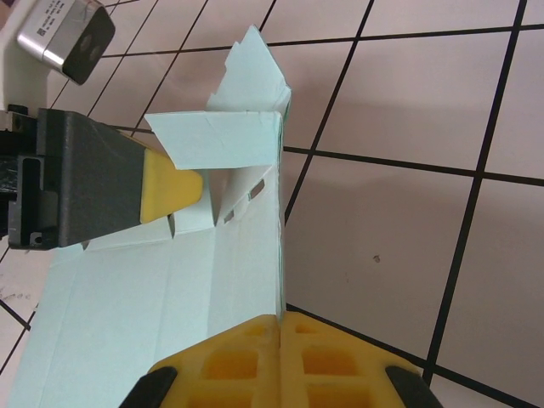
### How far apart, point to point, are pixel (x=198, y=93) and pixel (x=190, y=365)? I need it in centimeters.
28.8 cm

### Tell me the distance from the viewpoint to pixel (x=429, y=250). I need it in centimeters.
17.2 cm

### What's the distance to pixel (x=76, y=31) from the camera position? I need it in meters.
0.175 m

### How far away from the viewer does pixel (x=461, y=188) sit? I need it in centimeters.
17.7 cm

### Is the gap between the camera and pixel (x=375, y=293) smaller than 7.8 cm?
no

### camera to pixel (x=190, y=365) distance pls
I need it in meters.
0.064 m

